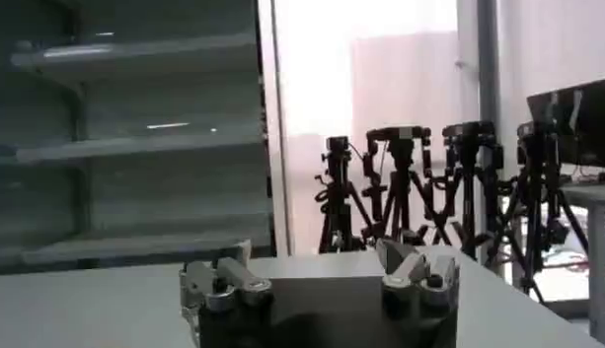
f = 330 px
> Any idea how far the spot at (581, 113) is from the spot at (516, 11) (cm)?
68.3
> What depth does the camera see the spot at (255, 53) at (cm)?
127.0
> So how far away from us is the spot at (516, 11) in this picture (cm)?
167.1
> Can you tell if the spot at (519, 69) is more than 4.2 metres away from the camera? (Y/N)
N
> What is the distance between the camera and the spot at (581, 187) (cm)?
128.0
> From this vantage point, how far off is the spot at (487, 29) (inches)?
65.1
